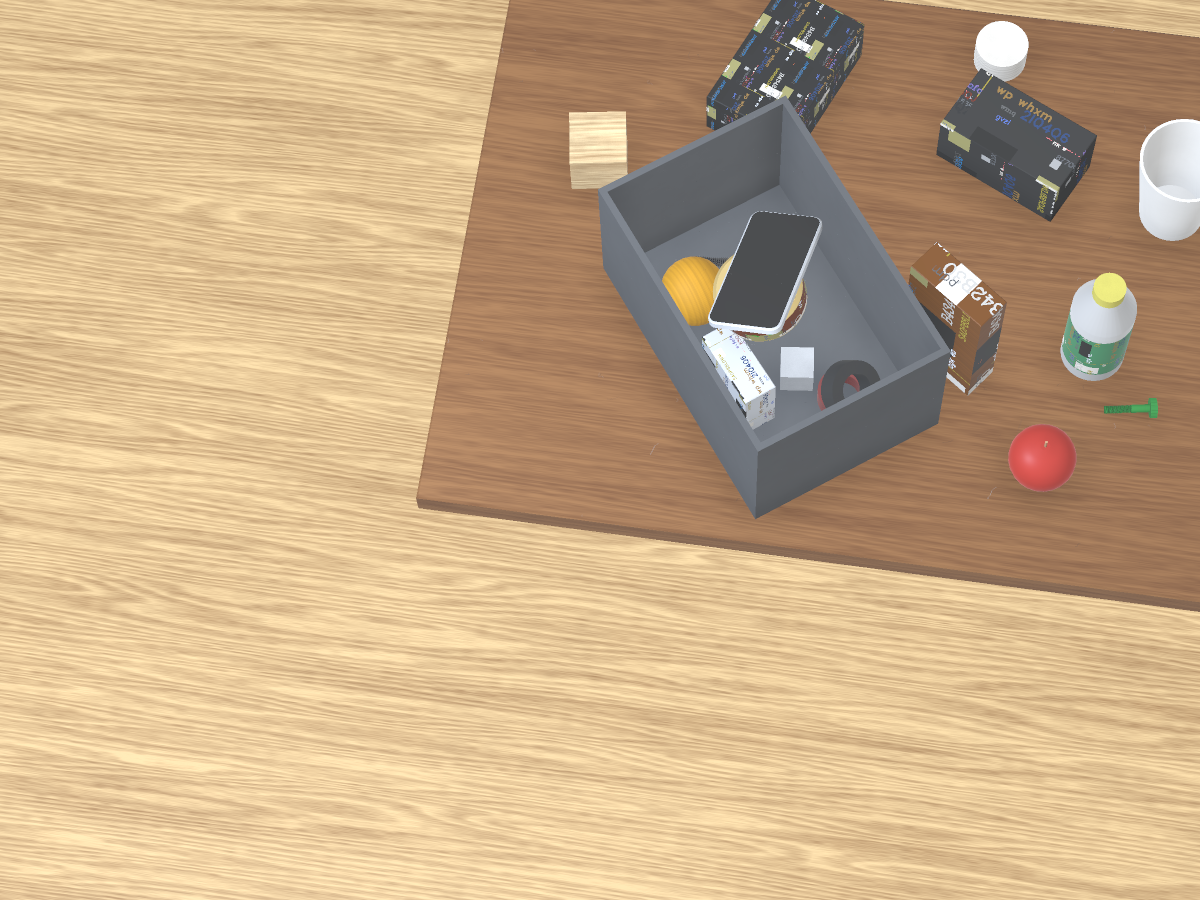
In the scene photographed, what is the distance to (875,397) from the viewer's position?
2.866 m

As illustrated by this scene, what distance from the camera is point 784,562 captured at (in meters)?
3.974

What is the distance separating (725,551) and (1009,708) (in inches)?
15.90

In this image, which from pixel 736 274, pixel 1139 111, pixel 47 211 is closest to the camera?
pixel 736 274

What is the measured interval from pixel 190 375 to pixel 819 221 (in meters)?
1.361

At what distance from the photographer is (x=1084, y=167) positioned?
3091mm

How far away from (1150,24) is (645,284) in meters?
1.535

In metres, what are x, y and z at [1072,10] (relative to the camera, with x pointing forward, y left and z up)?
(4.256, -0.634, 0.590)

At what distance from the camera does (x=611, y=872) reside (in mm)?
3831

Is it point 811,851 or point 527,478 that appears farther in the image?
point 811,851

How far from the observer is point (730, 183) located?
10.025 feet

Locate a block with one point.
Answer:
[597, 148]

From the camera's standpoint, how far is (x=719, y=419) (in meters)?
2.921

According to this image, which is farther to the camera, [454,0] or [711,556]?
[454,0]

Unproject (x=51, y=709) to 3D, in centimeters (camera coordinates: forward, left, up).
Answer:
(393.1, 68.0, -32.2)

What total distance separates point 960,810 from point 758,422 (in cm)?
99.8

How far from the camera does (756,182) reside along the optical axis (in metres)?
3.084

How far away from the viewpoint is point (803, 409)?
3026mm
